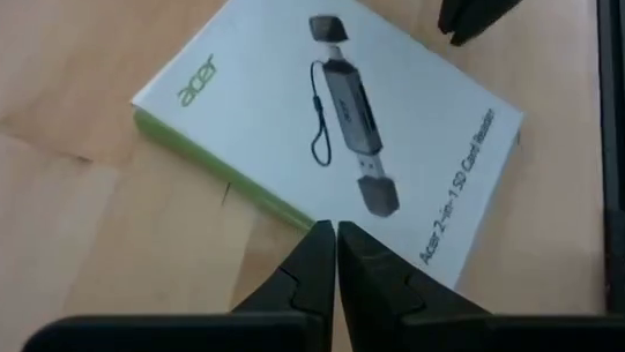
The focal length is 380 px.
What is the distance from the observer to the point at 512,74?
17.5 centimetres

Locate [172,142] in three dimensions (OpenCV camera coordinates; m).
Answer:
(-0.046, -0.011, 0.121)

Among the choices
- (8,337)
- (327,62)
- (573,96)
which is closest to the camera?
(8,337)

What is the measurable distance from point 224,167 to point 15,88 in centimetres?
7.5

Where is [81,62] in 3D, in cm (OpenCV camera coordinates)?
(-8.1, -4.0, 12.7)

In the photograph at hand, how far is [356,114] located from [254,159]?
0.135 ft

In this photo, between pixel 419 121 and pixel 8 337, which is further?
pixel 419 121

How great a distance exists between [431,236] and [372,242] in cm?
4.8

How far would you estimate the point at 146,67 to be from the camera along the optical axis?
0.133m

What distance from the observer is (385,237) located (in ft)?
0.411

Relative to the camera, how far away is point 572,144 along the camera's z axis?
17.2cm

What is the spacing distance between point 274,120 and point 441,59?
7.7 cm

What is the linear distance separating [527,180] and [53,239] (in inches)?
6.98

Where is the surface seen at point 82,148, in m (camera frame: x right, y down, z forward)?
(-0.076, -0.009, 0.120)

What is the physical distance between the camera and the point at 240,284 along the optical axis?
118 millimetres

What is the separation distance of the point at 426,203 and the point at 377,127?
32 millimetres

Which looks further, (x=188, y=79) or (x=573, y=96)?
(x=573, y=96)

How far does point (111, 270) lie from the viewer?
4.46 inches

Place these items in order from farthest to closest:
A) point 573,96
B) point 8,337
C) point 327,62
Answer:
point 573,96 → point 327,62 → point 8,337

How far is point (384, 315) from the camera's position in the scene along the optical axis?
0.065 m

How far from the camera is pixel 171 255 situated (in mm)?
118

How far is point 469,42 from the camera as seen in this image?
17.4cm
